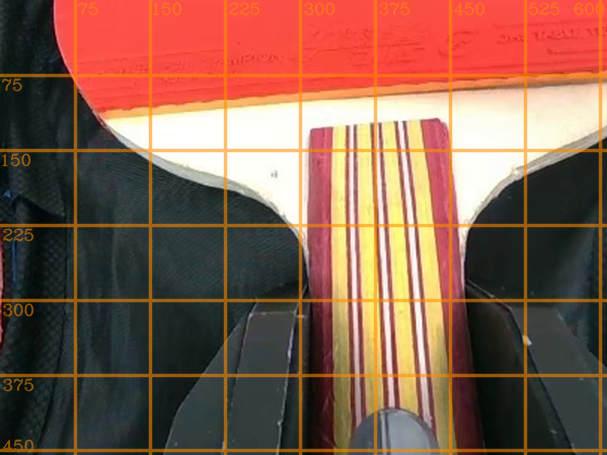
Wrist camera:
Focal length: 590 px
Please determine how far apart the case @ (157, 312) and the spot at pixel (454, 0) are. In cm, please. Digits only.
8.6
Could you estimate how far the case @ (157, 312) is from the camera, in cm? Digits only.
12.0
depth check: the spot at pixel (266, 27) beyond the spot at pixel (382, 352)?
Yep.
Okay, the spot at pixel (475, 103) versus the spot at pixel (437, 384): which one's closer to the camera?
spot at pixel (437, 384)
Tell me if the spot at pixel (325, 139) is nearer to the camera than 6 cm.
Nope.
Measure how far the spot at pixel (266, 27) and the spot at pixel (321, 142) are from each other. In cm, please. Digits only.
3.0
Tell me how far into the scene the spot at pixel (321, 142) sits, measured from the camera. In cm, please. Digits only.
10.6
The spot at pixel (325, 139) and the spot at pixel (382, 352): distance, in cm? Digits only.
4.1
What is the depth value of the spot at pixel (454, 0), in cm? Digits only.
11.4
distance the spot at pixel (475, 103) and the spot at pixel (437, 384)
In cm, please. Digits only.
5.2
